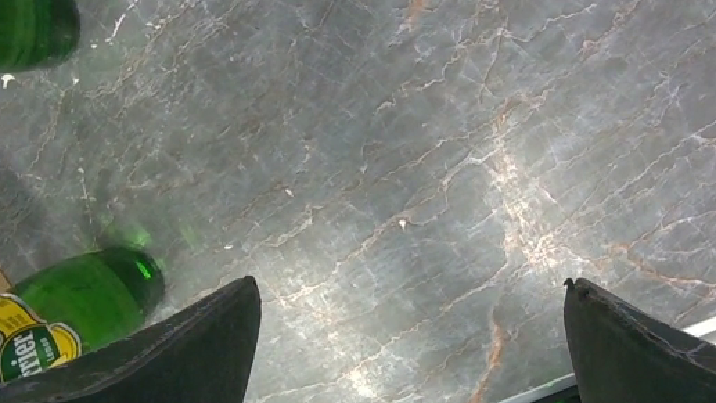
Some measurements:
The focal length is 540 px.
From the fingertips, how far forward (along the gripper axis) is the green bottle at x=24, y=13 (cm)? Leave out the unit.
19.6
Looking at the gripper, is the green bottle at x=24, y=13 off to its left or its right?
left
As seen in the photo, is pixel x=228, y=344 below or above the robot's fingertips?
below
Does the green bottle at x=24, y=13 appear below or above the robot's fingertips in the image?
above
